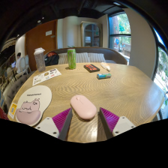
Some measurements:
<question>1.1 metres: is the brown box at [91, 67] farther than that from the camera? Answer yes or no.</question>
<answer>No</answer>
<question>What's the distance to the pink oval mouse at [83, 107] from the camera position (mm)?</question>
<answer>189 millimetres</answer>
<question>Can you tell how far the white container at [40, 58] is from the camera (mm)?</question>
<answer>416 millimetres</answer>
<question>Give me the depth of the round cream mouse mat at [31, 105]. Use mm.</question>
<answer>196 millimetres</answer>
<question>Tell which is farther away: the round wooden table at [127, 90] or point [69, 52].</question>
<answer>Point [69, 52]</answer>
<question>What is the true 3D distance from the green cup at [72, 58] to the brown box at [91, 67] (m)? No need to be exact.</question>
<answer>0.15 metres</answer>
